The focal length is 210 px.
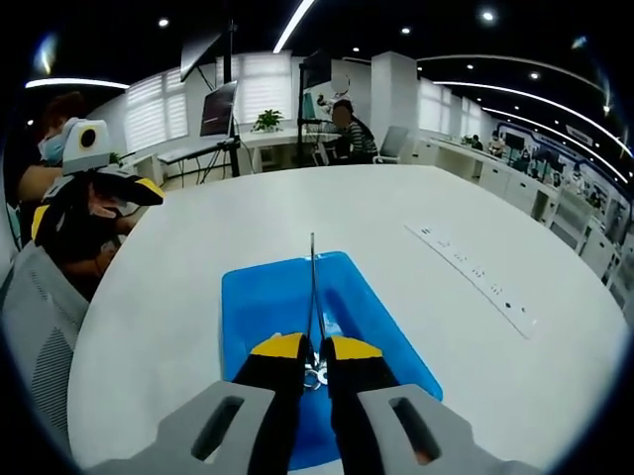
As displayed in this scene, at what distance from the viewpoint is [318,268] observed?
0.688ft

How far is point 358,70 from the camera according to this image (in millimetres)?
3269

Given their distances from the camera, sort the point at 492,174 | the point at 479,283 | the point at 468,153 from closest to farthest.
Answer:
the point at 479,283 < the point at 492,174 < the point at 468,153

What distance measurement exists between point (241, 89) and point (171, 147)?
1768 millimetres

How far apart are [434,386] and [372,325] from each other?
0.242 feet

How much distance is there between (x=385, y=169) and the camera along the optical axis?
0.71 metres

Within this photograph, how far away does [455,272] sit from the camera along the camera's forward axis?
0.815ft

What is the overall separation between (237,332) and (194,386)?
0.07 metres

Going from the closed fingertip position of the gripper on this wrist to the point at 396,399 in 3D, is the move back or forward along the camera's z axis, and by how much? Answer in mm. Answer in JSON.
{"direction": "back", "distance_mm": 76}

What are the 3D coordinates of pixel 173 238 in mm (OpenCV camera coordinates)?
(-264, -4, 316)

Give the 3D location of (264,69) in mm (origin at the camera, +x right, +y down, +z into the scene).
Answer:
(-1036, -3264, 2890)

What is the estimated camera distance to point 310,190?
497 mm

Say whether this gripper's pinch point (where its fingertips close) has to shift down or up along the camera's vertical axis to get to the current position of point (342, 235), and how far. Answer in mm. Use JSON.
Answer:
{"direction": "up", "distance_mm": 71}

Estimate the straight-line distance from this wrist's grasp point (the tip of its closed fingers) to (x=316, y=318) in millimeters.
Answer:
72

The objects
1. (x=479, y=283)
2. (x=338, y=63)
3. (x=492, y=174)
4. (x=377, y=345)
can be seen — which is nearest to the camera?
(x=377, y=345)

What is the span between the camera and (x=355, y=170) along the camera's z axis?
0.68 m

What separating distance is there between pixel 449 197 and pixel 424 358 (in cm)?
50.2

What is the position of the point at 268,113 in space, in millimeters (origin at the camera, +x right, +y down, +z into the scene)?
(-689, -1780, 2467)

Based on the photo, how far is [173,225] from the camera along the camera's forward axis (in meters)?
0.36

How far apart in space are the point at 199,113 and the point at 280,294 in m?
4.31

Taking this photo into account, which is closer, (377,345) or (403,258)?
(377,345)

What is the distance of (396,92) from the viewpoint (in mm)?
2920

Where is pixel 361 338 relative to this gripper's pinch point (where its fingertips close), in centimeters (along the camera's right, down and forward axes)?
(3.5, 2.7, 4.7)

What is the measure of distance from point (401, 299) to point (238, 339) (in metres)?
0.17

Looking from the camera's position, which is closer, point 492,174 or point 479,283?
point 479,283

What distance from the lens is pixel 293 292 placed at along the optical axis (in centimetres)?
21.2

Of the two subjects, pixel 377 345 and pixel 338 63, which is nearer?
pixel 377 345
